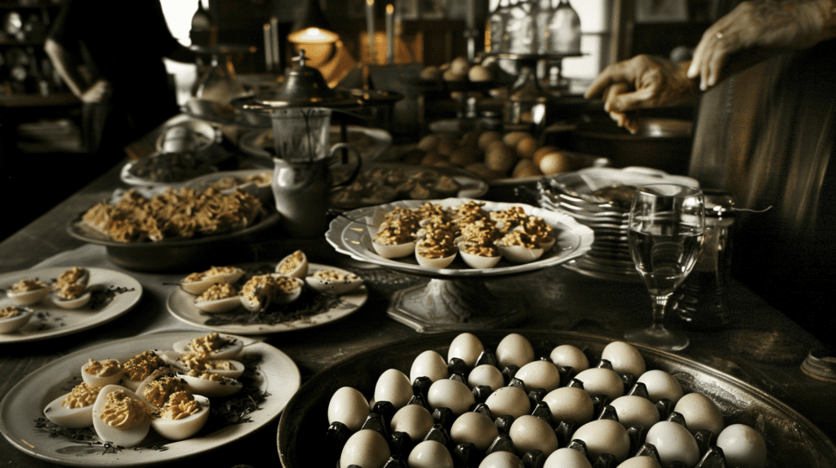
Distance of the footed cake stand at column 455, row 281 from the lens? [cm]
~93.5 cm.
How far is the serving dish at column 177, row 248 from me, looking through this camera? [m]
~1.059 m.
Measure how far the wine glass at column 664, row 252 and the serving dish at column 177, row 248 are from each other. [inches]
~24.8 in.
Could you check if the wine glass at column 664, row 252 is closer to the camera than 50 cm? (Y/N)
N.
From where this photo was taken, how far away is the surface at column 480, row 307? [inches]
~37.1 in.
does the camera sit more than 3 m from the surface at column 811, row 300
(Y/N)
N.
